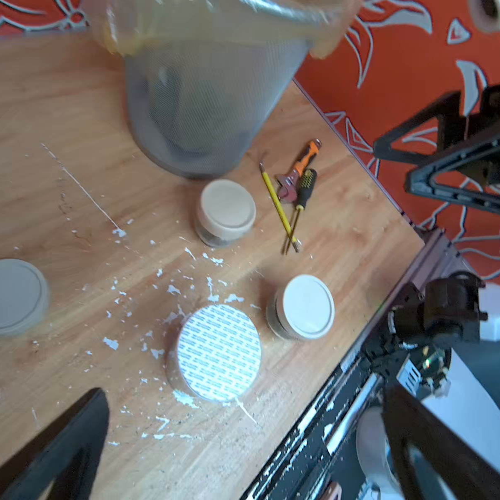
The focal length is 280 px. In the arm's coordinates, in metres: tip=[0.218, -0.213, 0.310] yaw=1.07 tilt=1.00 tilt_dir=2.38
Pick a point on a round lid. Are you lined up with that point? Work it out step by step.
Round lid: at (218, 342)
Where the gripper would land if lowered straight down: (153, 399)
Gap right in the image ≈ 0.041 m
Gap up in the image ≈ 0.045 m
Image right, in the arm's axes = (cos(yaw), sin(yaw)) = (cos(1.07), sin(1.07)) = (0.480, 0.877)
Image up, in the arm's axes = (-sin(yaw), cos(yaw)) = (-0.877, 0.480)
Move = gap right * image right + gap up * image up = 0.041 * (0.480, 0.877) + 0.045 * (-0.877, 0.480) = (-0.020, 0.058) m
New position = tip + move = (0.218, -0.213) + (-0.020, 0.058) = (0.198, -0.155) m
Length of the move = sqrt((-0.020)^2 + 0.058^2) = 0.061 m
Lined up (within 0.02 m)? 0.061 >= 0.02, so no
